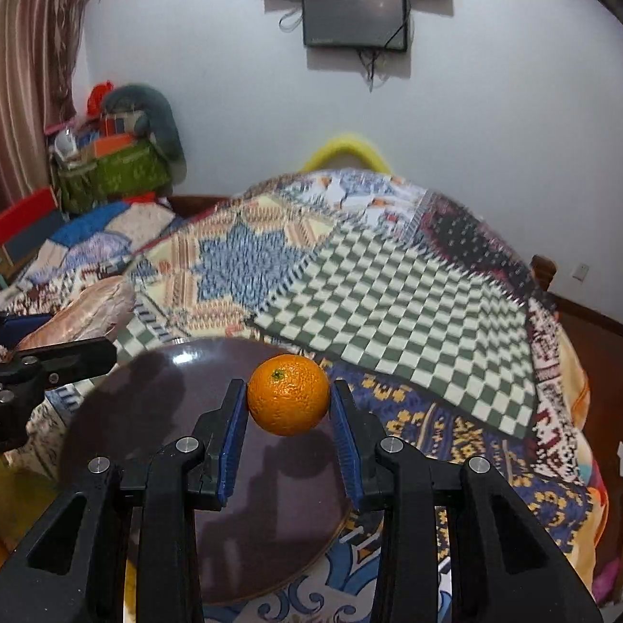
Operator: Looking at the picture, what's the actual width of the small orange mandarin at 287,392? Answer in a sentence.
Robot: A gripper closing on the small orange mandarin at 287,392 needs an opening of about 0.031 meters.
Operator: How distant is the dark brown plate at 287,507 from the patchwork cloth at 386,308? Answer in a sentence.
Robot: Between the patchwork cloth at 386,308 and the dark brown plate at 287,507, the distance is 0.195 meters.
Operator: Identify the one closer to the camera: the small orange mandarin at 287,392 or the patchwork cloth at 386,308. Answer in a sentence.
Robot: Between the small orange mandarin at 287,392 and the patchwork cloth at 386,308, the one more in the foreground is the small orange mandarin.
